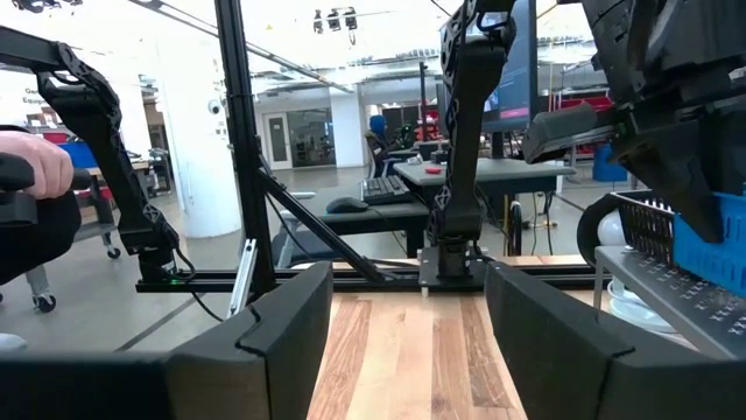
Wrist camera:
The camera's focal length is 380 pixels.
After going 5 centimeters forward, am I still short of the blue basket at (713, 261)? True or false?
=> true
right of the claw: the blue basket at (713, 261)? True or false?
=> true
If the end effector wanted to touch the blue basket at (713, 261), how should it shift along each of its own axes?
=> right 20.0 centimeters, down 5.5 centimeters, forward 11.0 centimeters
